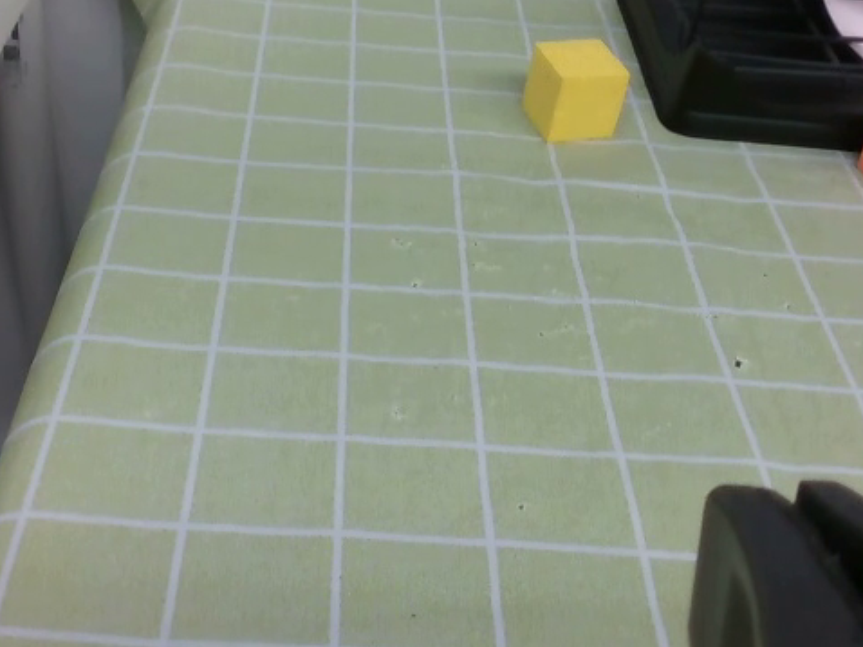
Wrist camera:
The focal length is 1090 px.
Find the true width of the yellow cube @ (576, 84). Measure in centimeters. approximately 5.0 cm
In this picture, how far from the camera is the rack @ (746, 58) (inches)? approximately 21.3 in
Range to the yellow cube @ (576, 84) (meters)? approximately 0.528 m
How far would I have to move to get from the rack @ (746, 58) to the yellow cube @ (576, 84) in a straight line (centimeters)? approximately 8.8 cm
